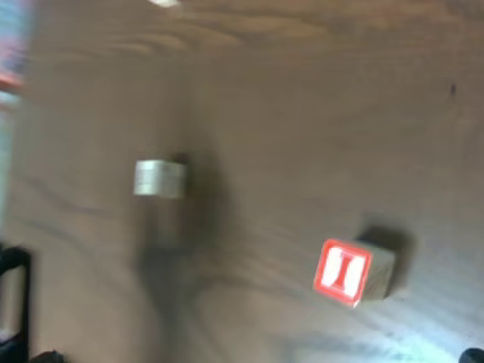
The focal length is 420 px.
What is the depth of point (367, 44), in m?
0.257
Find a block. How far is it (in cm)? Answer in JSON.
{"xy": [355, 269], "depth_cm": 22.1}
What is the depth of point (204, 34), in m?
0.367
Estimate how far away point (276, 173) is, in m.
0.302
